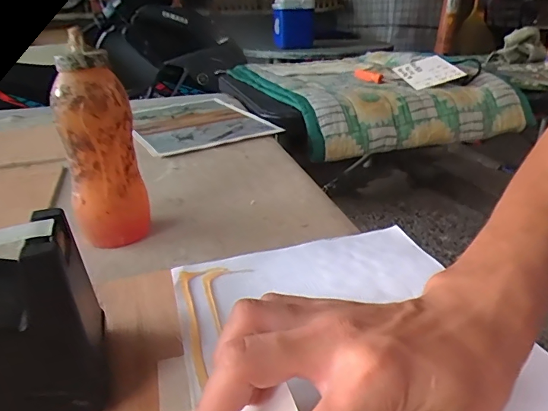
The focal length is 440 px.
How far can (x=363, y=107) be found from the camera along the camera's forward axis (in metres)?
0.80

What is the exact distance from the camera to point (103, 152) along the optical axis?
0.36m

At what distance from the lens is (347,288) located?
320 mm

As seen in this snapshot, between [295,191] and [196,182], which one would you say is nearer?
[295,191]

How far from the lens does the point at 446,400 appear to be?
0.535ft

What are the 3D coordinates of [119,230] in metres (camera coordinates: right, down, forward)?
(-0.136, 0.022, 0.390)

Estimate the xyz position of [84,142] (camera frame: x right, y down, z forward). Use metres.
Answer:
(-0.154, -0.051, 0.358)

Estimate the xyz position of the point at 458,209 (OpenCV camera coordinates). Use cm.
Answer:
(94.1, 2.0, 225.3)

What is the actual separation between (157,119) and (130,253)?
48.7cm

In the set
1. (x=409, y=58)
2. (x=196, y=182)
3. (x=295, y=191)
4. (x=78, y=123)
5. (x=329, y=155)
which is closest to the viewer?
(x=78, y=123)

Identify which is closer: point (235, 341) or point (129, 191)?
point (235, 341)

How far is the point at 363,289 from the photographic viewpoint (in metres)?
0.32

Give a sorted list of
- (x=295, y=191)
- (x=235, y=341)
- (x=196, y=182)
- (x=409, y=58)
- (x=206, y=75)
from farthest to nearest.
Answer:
(x=206, y=75)
(x=409, y=58)
(x=196, y=182)
(x=295, y=191)
(x=235, y=341)

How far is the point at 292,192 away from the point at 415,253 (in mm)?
169

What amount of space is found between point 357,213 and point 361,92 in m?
1.44

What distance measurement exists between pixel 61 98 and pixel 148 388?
23.5 cm

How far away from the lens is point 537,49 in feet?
4.25

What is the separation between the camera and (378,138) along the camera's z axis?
31.13 inches

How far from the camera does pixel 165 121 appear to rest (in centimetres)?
80.4

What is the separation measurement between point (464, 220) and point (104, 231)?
6.765ft

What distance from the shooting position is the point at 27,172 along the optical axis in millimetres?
587

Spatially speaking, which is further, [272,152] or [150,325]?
[272,152]

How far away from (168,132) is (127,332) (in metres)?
0.50
